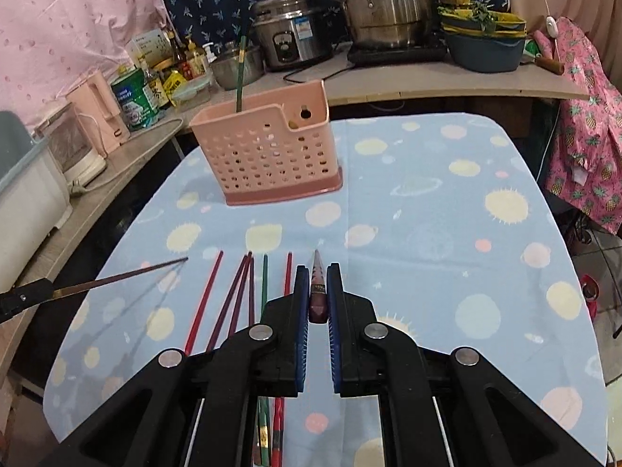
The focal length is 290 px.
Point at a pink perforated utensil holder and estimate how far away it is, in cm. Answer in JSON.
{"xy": [260, 159], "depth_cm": 39.0}
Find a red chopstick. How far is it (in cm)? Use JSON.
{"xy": [208, 289], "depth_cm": 32.6}
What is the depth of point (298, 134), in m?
0.365
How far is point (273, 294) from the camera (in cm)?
30.6
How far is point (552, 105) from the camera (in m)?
0.587
